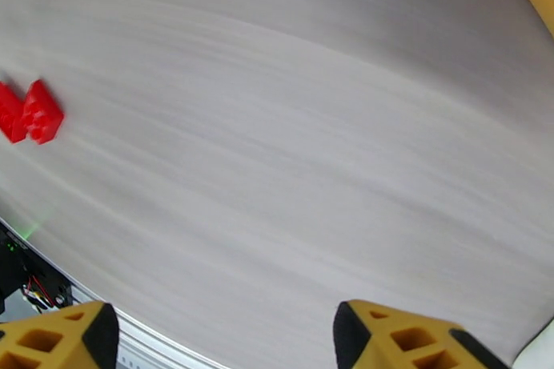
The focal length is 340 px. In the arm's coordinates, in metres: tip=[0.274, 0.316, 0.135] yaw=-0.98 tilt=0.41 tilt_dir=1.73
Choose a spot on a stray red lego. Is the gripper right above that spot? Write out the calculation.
Stray red lego: at (3, 106)
Where the gripper would land: (311, 177)
Offset right in the picture ≈ -0.273 m
Offset up in the picture ≈ 0.040 m
Picture right, in the arm's axes = (cos(yaw), sin(yaw)) = (cos(-0.98), sin(-0.98)) = (0.557, -0.830)
Picture up, in the arm's axes = (-sin(yaw), cos(yaw)) = (0.830, 0.557)
Move = offset right × picture right + offset up × picture up = -0.273 × (0.557, -0.830) + 0.040 × (0.830, 0.557) = (-0.119, 0.249) m
Goal = tip + move = (0.274, 0.316) + (-0.119, 0.249) = (0.155, 0.565) m
Distance to move = √((-0.119)² + 0.249²) = 0.276 m
Lined up (within 0.02 m)? 0.276 ≥ 0.02, so no
